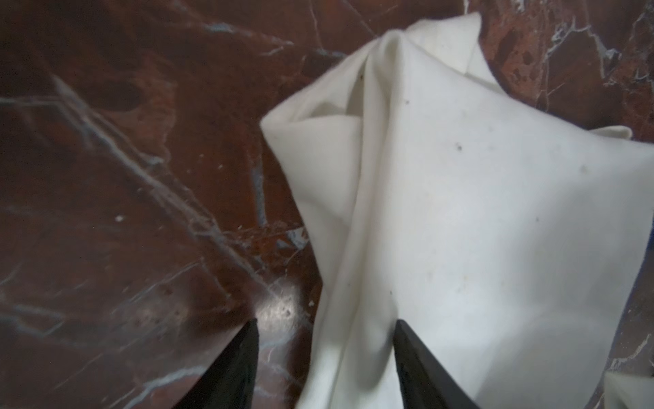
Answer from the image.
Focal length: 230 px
Question: How big is the sideways gap from the hand to the cloth near 475,212, and which way (inches)? Count left as positive.
Answer: -2.6

Question: Give me the range from the camera to the cloth near 475,212. Use inches.
Answer: 3.9

Question: In the wrist camera's image, what's the vertical gap between the cloth near 475,212 and the gripper's pointing direction (inches)? Count down as positive.
Answer: -1.6

